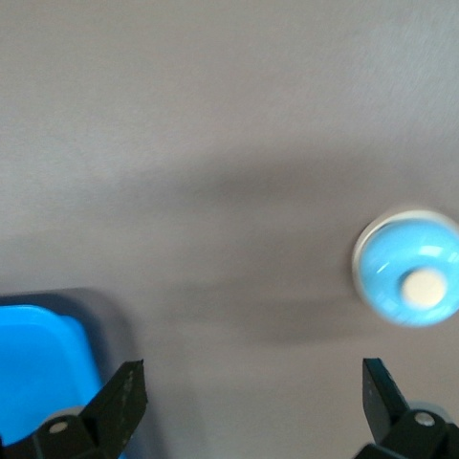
In the camera picture, the vertical way to aim at the blue bell located at <414, 268> is up.
Relative to the gripper, the blue bell located at <414, 268> is on the right.
The fingertips would draw even with the blue bell located at <414, 268> after a forward move of 0.022 m.
